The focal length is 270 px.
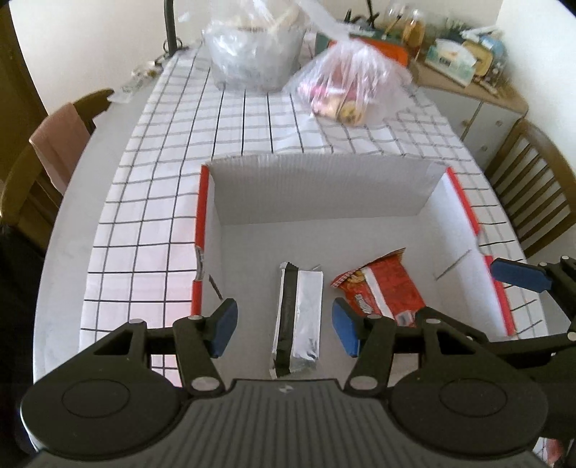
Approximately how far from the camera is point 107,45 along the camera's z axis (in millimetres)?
551

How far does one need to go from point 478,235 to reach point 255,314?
25.0 cm

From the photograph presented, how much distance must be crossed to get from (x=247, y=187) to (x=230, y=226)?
0.233 feet

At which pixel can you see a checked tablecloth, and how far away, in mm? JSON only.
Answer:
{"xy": [173, 173], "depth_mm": 371}

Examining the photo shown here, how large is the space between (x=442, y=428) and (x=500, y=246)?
438 mm

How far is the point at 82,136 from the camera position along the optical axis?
20.05 inches

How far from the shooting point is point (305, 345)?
24.2 centimetres

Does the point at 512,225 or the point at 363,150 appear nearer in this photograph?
the point at 363,150

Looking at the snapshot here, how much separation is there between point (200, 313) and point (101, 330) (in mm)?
182

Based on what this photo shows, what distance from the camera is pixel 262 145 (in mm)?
410

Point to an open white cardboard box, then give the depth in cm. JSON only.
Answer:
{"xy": [317, 187], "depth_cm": 28.7}

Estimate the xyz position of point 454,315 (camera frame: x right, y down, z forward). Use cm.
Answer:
(19.8, 8.8, 26.1)

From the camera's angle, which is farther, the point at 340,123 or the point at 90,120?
the point at 90,120

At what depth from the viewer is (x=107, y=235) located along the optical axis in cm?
31.2

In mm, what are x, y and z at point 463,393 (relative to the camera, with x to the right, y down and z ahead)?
(44, 38, 47)

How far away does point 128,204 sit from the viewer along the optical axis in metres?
0.339

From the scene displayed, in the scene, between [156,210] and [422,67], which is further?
[422,67]

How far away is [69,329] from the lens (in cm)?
24.3

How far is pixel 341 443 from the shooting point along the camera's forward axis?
0.133 ft

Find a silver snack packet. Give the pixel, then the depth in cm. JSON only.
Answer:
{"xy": [299, 320], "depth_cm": 25.4}
